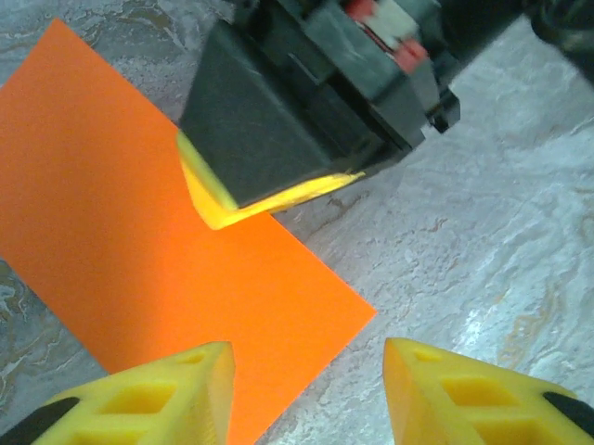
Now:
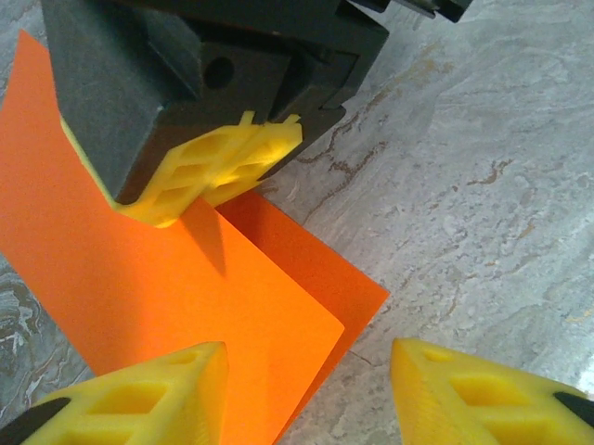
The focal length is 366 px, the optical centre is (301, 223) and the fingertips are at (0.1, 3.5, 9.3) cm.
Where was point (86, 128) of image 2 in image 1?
[225, 149]
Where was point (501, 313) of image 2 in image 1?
[436, 317]
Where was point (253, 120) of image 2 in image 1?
[349, 172]
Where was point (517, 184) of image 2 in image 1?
[449, 234]
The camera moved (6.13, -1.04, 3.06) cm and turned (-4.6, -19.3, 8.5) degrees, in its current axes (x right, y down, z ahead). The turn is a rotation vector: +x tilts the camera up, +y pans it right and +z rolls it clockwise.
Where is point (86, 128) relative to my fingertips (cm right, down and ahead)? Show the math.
Match in image 1: (225, 149)
Lens distortion: small
With the camera's turn undone = (225, 149) rotated by (4.6, 19.3, -8.5) degrees = (337, 122)
Shift in x = 337 - 86 = 251 px
Pixels from centre = 337 - 301 = 36 px
Depth = (focal length * move right - pixels from centre * move ahead) / shift = (366 * 6.13 - 36 * 3.06) / 251 = (2243.58 - 110.16) / 251 = 2133.42 / 251 = 8.5 cm
Right of the camera = (x - centre x) * depth / focal length = (86 - 301) * 8.5 / 366 = -5.0 cm
Down from the camera = (y - centre y) * depth / focal length = (128 - 223) * 8.5 / 366 = -2.2 cm
Offset = (right, down, depth) - fingertips = (-5.0, -2.2, 8.5) - (0.1, 3.5, 9.3) = (-5.1, -5.7, -0.8) cm
Between the fingers? no
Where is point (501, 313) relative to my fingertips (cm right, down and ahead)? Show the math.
Match in image 1: (436, 317)
Lens distortion: small
With the camera's turn undone = (436, 317) rotated by (4.6, 19.3, -8.5) degrees = (613, 268)
Shift in x = 613 - 501 = 112 px
Pixels from centre = 613 - 301 = 312 px
Depth = (focal length * move right - pixels from centre * move ahead) / shift = (366 * 6.13 - 312 * 3.06) / 112 = (2243.58 - 954.72) / 112 = 1288.86 / 112 = 11.5 cm
Right of the camera = (x - centre x) * depth / focal length = (501 - 301) * 11.5 / 366 = 6.3 cm
Down from the camera = (y - centre y) * depth / focal length = (313 - 223) * 11.5 / 366 = 2.8 cm
Offset = (right, down, depth) - fingertips = (6.3, 2.8, 11.5) - (0.1, 3.5, 9.3) = (6.2, -0.7, 2.2) cm
Between the fingers? no
